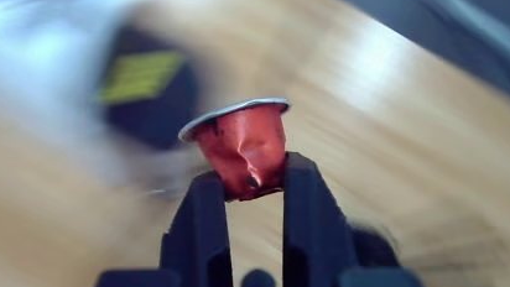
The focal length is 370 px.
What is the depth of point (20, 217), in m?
0.38
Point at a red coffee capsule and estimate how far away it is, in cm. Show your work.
Position in the image: (240, 139)
Edge pixels: (230, 107), (258, 195)
Span in pixels = sqrt((258 - 230)^2 + (195 - 107)^2) = 92 px
Actual span ≈ 3.0 cm
Depth = focal length * actual span / span in pixels = 370 * 3.0 / 92 = 12.1 cm
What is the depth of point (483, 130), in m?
0.53
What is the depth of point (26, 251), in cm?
36.9
